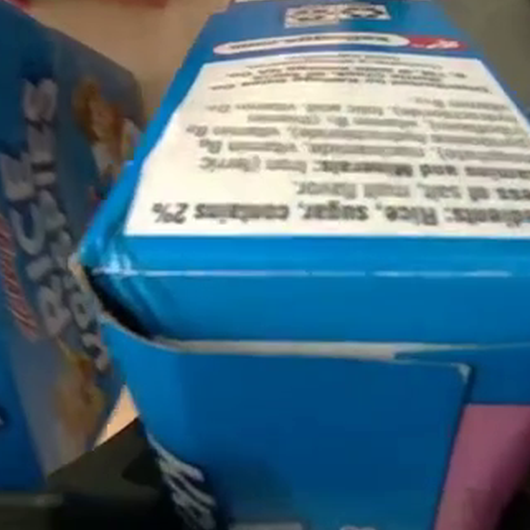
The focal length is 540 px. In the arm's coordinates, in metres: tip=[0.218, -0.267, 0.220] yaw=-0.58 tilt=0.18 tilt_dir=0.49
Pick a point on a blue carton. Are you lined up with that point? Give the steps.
Blue carton: at (365, 203)
Spot straight below the gripper: (318, 383)
Gap right in the image: about -0.006 m (measured in the arm's xy plane; from this camera angle, the point appears right of the landing spot)
Gap up in the image: about 0.038 m
Image right, in the arm's axes = (cos(yaw), sin(yaw)) = (cos(-0.58), sin(-0.58)) = (0.836, -0.548)
Image up, in the arm's axes = (-sin(yaw), cos(yaw)) = (0.548, 0.836)
Move = gap right * image right + gap up * image up = -0.006 * (0.836, -0.548) + 0.038 * (0.548, 0.836) = (0.016, 0.035) m
Target = tip + move = (0.218, -0.267) + (0.016, 0.035) = (0.234, -0.232) m
Length of the move = sqrt(0.016^2 + 0.035^2) = 0.038 m
Lined up (within 0.02 m)? 0.038 >= 0.02, so no
